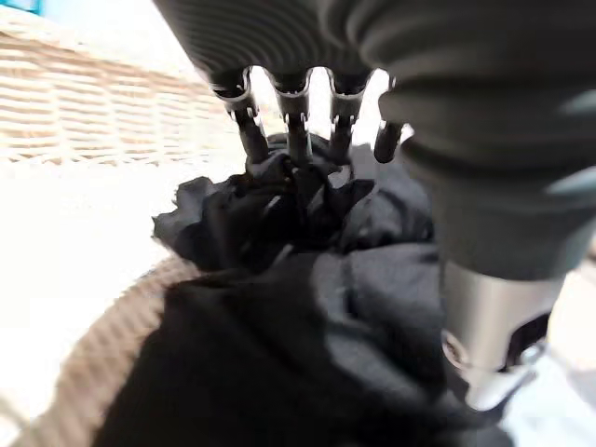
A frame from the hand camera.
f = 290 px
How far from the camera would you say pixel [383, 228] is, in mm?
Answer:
That's 184 mm.
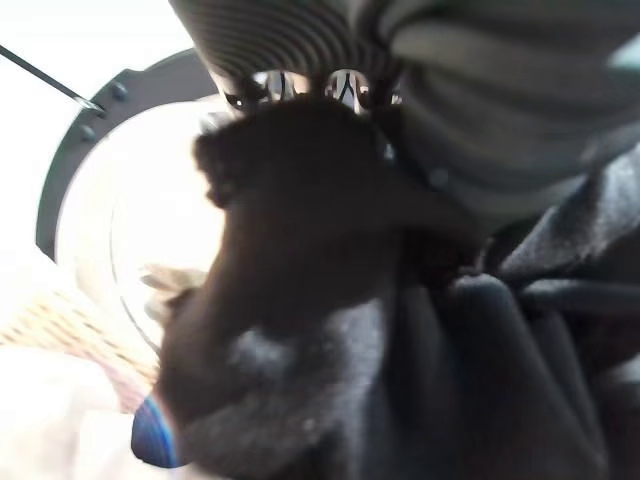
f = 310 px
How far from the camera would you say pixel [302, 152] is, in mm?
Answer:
That's 73 mm.
